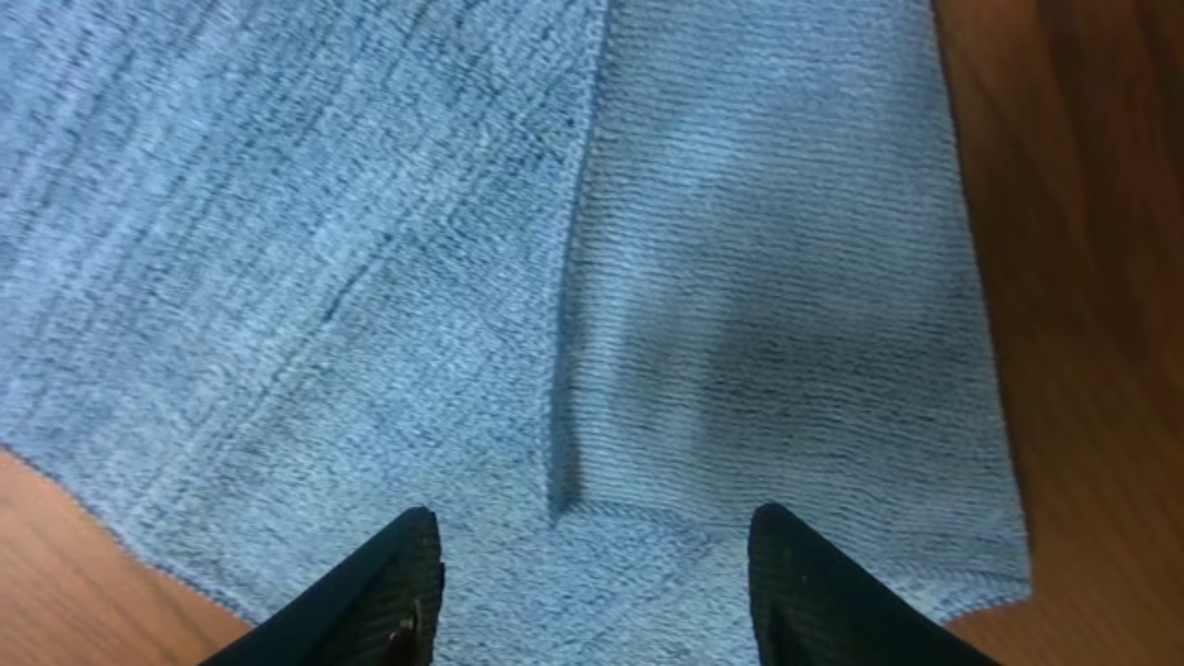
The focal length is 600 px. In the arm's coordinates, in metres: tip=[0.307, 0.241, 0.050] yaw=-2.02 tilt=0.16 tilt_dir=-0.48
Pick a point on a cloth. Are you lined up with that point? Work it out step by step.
Cloth: pixel (507, 261)
Where the gripper would land: (586, 404)
Error right in the picture ≈ -0.019 m
Error up in the picture ≈ 0.036 m
Picture right, in the arm's axes = (cos(yaw), sin(yaw)) = (cos(-2.02), sin(-2.02)) = (-0.434, -0.901)
Picture up, in the arm's axes = (-sin(yaw), cos(yaw)) = (0.901, -0.434)
Move = error right · picture right + error up · picture up = -0.019 · (-0.434, -0.901) + 0.036 · (0.901, -0.434) = (0.041, 0.001) m
New position = tip + move = (0.307, 0.241) + (0.041, 0.001) = (0.348, 0.242) m
Distance to move = √(0.041² + 0.001²) = 0.041 m
Lined up (within 0.02 m)? 0.041 ≥ 0.02, so no
